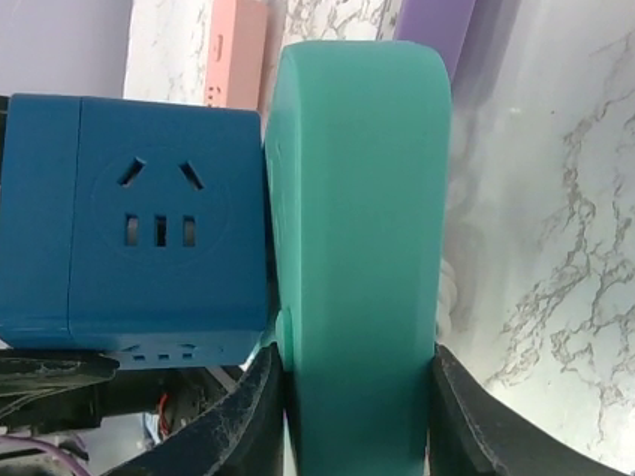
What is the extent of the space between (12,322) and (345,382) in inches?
2.80

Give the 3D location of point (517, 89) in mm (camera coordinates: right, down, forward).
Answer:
(92, -68, 265)

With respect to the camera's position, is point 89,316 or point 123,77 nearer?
point 89,316

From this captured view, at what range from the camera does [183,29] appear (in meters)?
0.606

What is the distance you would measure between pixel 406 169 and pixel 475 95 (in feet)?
0.626

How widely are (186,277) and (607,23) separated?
0.646 ft

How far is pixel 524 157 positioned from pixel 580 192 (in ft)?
0.110

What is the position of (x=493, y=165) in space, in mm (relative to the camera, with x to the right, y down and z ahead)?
(84, -34, 275)

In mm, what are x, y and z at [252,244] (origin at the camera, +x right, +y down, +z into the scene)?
(-16, 2, 144)

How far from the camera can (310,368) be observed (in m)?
0.121

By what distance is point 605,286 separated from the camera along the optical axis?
0.224 metres

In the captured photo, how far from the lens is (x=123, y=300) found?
0.436 ft

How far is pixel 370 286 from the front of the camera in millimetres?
118

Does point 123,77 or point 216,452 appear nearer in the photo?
point 216,452

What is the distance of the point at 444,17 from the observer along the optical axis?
0.862 ft

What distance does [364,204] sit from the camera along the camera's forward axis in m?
0.114

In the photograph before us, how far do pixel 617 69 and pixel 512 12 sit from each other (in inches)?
2.53

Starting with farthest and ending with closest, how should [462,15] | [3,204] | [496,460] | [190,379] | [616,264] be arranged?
[190,379] → [462,15] → [616,264] → [3,204] → [496,460]

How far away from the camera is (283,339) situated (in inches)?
5.12

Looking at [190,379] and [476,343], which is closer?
[476,343]

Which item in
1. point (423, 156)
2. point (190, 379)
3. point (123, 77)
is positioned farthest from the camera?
point (123, 77)

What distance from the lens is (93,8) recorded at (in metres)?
0.771

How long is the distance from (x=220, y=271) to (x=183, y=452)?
0.205 feet
